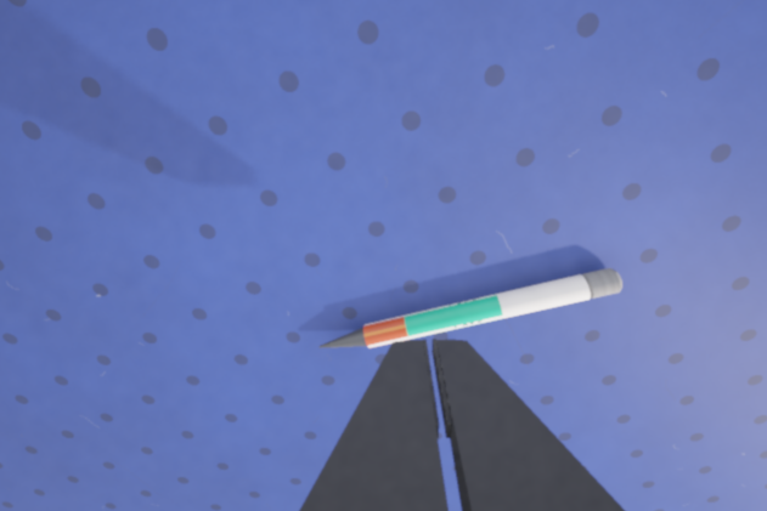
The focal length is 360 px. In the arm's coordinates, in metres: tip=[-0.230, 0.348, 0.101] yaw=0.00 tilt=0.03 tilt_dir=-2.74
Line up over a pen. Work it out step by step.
Pen: pixel (484, 310)
Spot straight below the gripper: (421, 282)
Offset right in the image ≈ 0.019 m
Offset up in the image ≈ -0.006 m
Image right, in the arm's axes = (cos(yaw), sin(yaw)) = (cos(0.00), sin(0.00)) = (1.000, 0.000)
Image up, in the arm's axes = (-sin(yaw), cos(yaw)) = (0.000, 1.000)
Move = offset right × image right + offset up × image up = 0.019 × (1.000, 0.000) + (-0.006) × (0.000, 1.000) = (0.019, -0.006) m
Target = tip + move = (-0.230, 0.348) + (0.019, -0.006) = (-0.211, 0.342) m
Length of the move = √(0.019² + (-0.006)²) = 0.01992 m
Lined up already (within 0.02 m)? 0.01992 < 0.02, so yes
